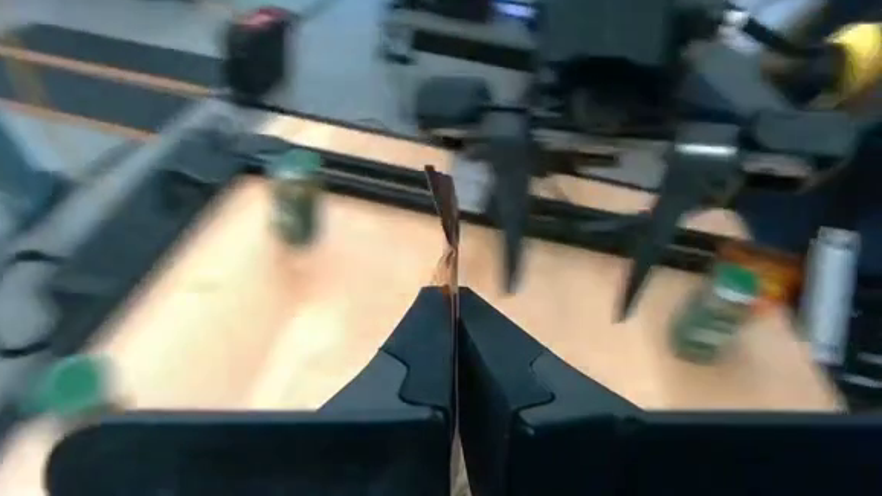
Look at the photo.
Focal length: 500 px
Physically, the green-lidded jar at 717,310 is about 114 mm in length.
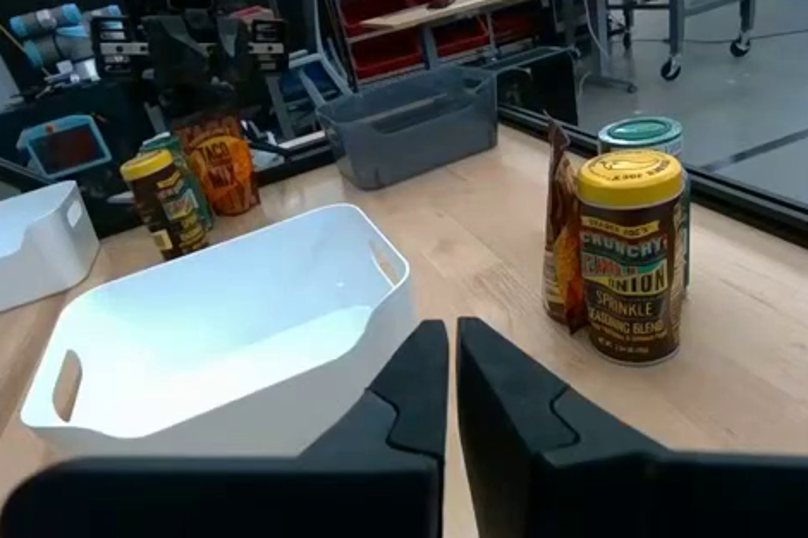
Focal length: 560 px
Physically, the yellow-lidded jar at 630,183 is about 114 mm in length.
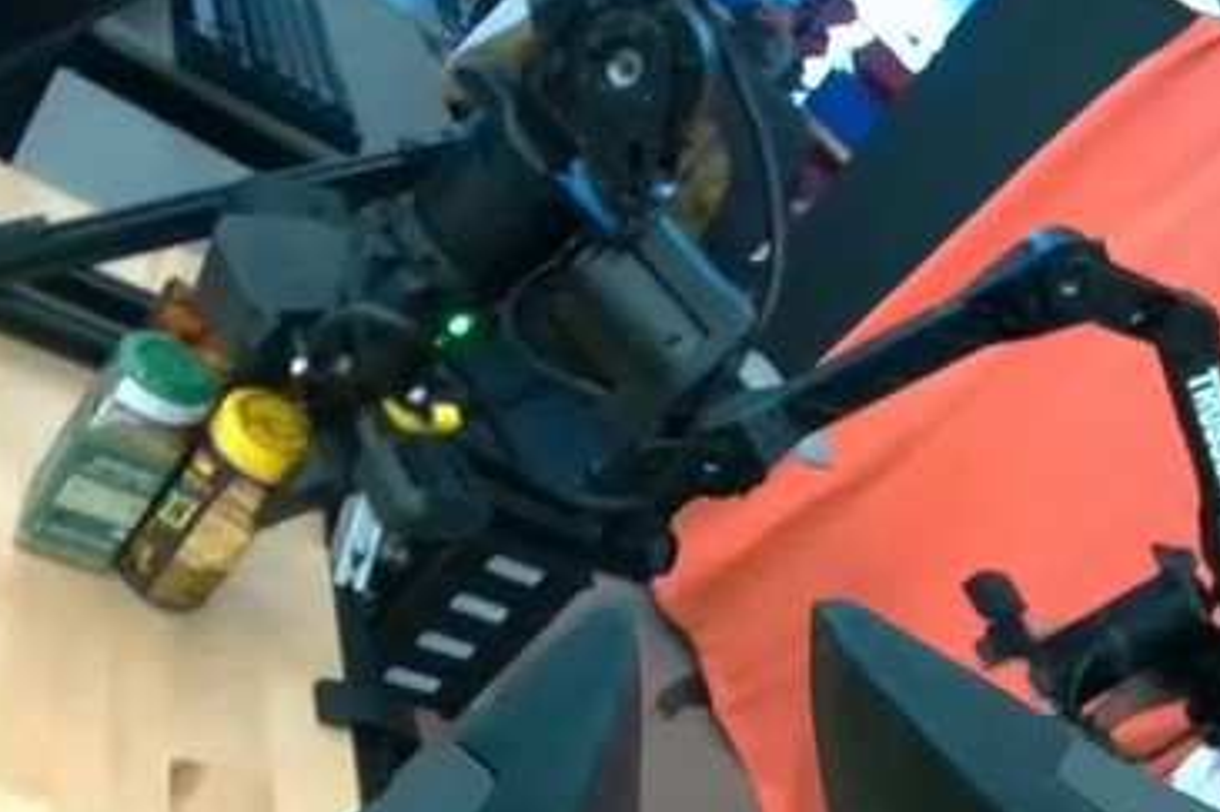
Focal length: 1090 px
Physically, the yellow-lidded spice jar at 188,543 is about 117 mm in length.
